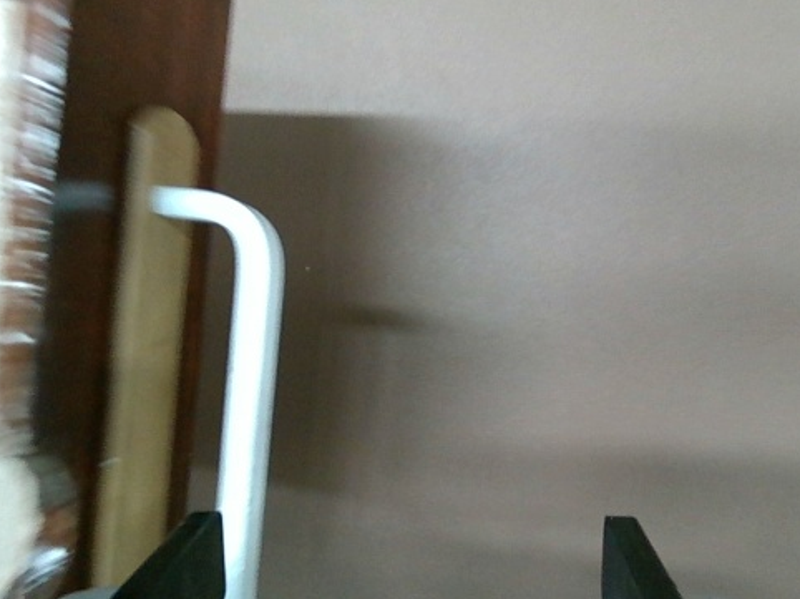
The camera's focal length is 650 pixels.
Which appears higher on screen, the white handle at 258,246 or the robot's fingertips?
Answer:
the white handle at 258,246
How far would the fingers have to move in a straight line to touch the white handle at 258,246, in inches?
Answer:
3.3 inches
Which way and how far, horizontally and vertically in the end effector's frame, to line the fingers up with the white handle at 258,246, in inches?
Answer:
left 1.6 inches and up 2.9 inches
